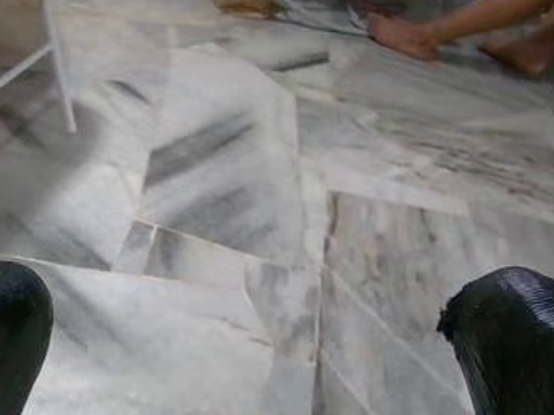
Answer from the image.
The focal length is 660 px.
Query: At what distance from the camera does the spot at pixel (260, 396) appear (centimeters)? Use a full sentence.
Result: Seen from the camera, the spot at pixel (260, 396) lies at a depth of 97.3 centimeters.
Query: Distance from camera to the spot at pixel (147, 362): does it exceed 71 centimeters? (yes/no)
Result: Yes
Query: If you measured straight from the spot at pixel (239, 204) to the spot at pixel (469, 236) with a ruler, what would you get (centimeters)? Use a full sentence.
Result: The 3D distance between the spot at pixel (239, 204) and the spot at pixel (469, 236) comes to 48.1 centimeters.
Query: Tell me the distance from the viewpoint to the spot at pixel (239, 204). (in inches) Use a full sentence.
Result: From the viewpoint of this photo, the spot at pixel (239, 204) is 50.7 inches away.
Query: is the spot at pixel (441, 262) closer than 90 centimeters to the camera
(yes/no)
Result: No
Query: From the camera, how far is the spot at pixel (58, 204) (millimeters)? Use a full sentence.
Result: From the lens, the spot at pixel (58, 204) is about 1164 millimeters away.
